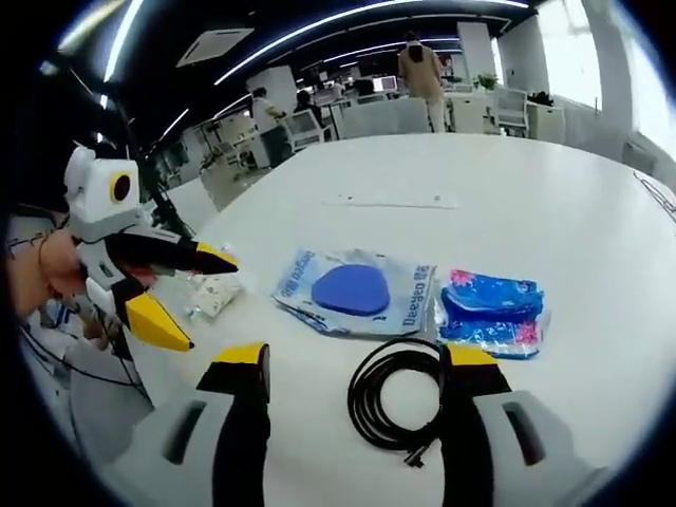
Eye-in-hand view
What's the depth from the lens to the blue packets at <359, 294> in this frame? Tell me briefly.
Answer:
The depth is 28.4 cm.
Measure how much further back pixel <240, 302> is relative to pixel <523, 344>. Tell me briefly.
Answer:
It's 17.1 cm farther away.
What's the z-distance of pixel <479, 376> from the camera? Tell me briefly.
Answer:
Pixel <479, 376> sits about 6.6 cm away.
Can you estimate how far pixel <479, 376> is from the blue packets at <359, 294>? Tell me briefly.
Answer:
It's about 22.1 cm.
